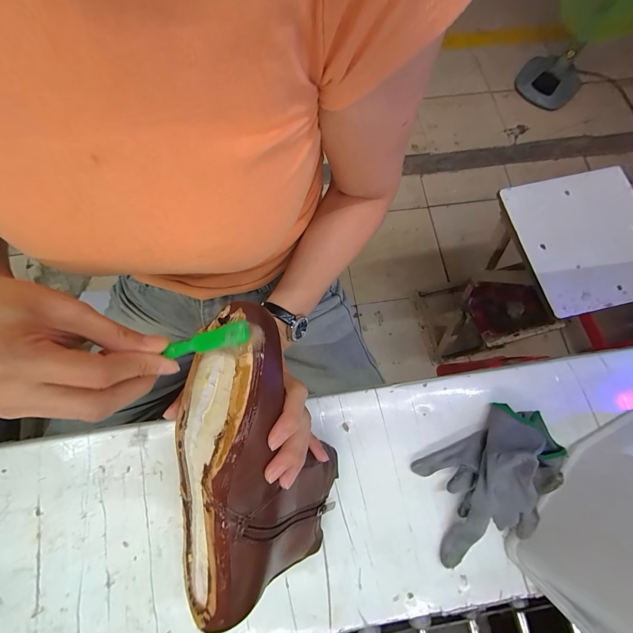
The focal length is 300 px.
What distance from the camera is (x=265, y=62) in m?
0.137

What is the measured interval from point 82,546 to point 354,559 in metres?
0.288

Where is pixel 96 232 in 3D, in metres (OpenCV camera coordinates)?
(-0.142, -0.054, 0.189)

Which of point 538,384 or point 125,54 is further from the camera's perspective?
point 538,384

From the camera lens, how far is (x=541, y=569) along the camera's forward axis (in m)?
0.285

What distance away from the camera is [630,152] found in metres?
1.582

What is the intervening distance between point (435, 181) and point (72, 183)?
1550 millimetres

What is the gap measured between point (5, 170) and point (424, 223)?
1384 millimetres

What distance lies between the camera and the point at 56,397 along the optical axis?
0.156 metres

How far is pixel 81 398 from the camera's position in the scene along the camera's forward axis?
0.530 feet

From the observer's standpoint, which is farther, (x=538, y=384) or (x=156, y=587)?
(x=538, y=384)

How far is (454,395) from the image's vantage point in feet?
1.182

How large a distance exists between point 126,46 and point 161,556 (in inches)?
16.28

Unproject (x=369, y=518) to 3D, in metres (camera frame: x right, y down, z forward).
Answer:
(0.058, 0.224, 0.324)

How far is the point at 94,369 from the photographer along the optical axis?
0.161m

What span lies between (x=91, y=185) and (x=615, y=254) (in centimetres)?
90.5

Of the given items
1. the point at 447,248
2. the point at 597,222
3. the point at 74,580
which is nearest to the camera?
the point at 74,580

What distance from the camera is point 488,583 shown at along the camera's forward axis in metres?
0.313

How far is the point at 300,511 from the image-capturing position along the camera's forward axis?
0.254m

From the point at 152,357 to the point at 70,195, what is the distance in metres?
0.107

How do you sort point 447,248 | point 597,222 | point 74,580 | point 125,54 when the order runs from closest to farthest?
point 125,54 < point 74,580 < point 597,222 < point 447,248

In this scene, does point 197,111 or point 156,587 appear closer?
point 197,111

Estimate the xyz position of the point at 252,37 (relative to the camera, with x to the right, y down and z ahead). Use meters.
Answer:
(-0.028, -0.119, 0.130)
